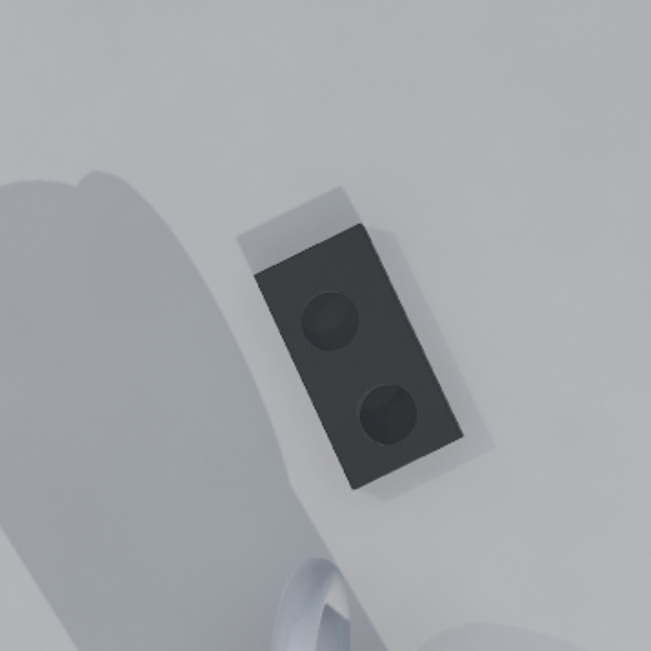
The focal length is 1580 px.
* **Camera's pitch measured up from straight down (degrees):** 10
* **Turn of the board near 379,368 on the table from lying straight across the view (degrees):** 65
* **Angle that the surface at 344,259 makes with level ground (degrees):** 0
